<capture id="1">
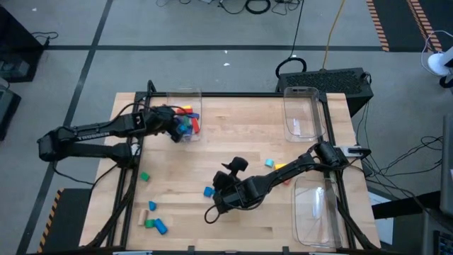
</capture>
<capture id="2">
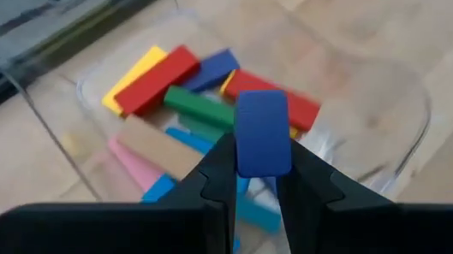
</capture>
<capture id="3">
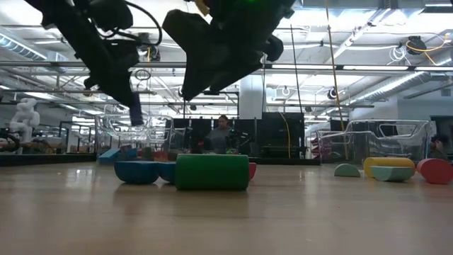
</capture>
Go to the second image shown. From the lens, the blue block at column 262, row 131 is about 8 cm away.
